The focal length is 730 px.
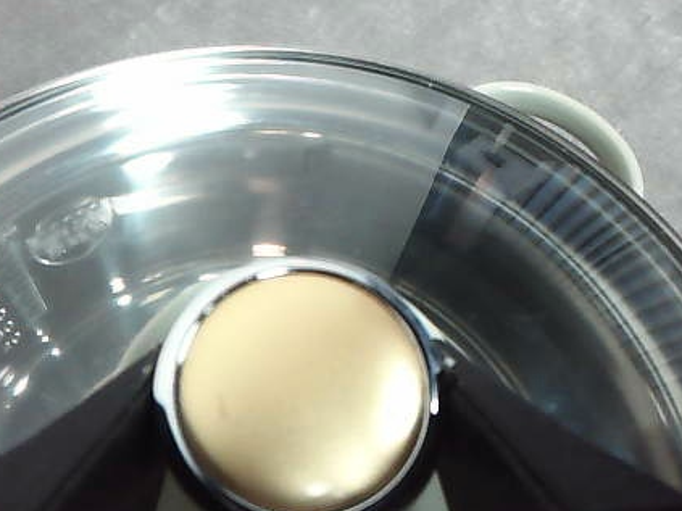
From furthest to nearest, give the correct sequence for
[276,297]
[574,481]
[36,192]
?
[36,192], [276,297], [574,481]

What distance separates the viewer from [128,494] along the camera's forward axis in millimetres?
107

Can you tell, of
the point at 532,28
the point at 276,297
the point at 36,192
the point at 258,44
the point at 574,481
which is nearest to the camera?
the point at 574,481

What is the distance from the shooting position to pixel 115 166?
0.209 metres

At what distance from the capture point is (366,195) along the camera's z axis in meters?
0.229

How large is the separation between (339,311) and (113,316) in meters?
0.118

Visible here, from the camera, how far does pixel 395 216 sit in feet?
0.756

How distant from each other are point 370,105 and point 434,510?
13.0cm

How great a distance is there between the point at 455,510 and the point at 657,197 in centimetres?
30.4

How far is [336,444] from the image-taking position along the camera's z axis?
0.110 m

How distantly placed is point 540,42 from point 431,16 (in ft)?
0.210

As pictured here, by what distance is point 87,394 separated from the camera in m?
0.109

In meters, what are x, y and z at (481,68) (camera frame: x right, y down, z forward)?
(0.078, -0.104, 0.409)

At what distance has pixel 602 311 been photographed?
0.211m

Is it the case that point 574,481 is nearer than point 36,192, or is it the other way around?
point 574,481

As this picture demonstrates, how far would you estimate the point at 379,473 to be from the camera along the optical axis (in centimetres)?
10.9

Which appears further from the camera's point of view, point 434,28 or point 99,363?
point 434,28

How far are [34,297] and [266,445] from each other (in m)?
0.122

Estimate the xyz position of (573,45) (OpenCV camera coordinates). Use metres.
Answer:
(0.133, -0.121, 0.424)

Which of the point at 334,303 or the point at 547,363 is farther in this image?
the point at 547,363

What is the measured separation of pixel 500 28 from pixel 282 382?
0.361 metres

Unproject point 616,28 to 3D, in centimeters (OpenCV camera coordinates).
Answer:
(16.1, -13.4, 43.5)

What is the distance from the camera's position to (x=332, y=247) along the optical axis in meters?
0.235
